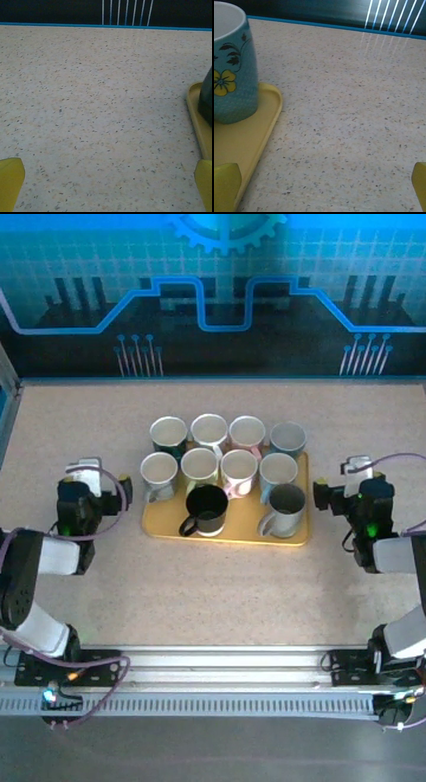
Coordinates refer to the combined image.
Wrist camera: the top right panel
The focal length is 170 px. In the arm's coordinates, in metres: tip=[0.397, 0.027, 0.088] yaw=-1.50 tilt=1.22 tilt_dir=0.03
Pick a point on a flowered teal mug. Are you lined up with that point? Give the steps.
Flowered teal mug: pixel (221, 75)
Spot straight below the gripper: (317, 208)
Error right in the image ≈ -0.082 m
Error up in the image ≈ 0.073 m
Image right, in the arm's axes = (cos(yaw), sin(yaw)) = (cos(-1.50), sin(-1.50)) = (0.071, -0.997)
Image up, in the arm's axes = (-sin(yaw), cos(yaw)) = (0.997, 0.071)
Move = error right · image right + error up · image up = -0.082 · (0.071, -0.997) + 0.073 · (0.997, 0.071) = (0.067, 0.087) m
Target = tip + move = (0.397, 0.027) + (0.067, 0.087) = (0.464, 0.114) m
Length of the move = √(0.067² + 0.087²) = 0.110 m
Lined up (within 0.02 m)? 0.110 ≥ 0.02, so no
